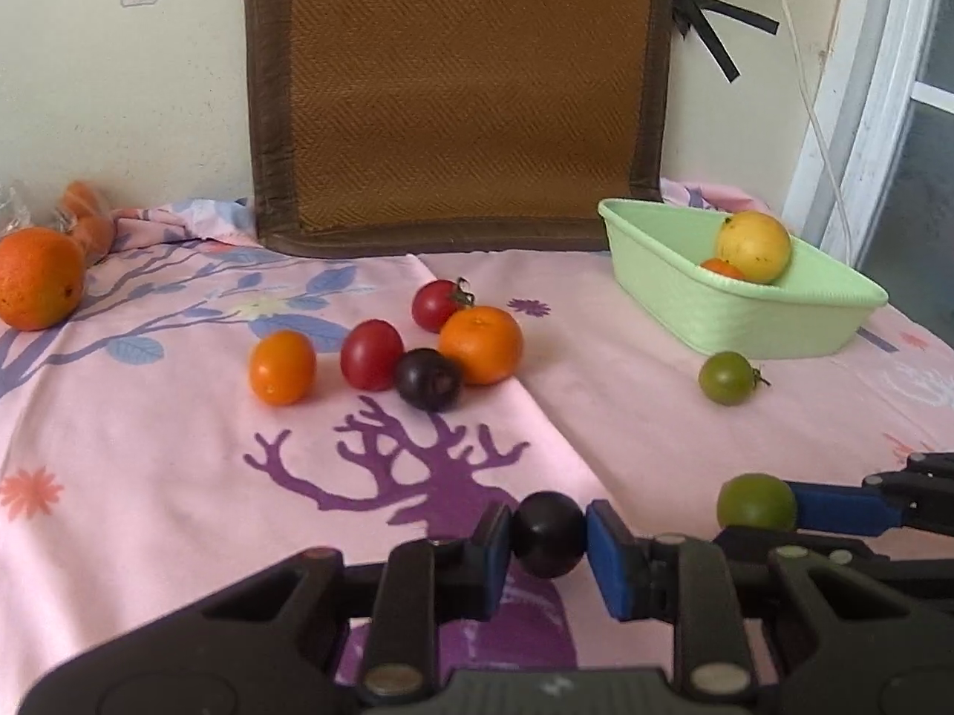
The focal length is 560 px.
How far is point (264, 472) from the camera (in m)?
0.185
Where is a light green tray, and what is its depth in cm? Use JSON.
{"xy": [804, 315], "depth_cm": 30.4}
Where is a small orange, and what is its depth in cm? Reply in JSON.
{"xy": [281, 359], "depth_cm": 20.7}
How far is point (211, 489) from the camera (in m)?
0.170
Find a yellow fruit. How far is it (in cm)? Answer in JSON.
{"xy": [755, 242], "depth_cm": 39.3}
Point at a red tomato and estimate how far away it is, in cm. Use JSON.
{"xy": [371, 348], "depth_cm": 22.5}
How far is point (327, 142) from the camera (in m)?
0.403
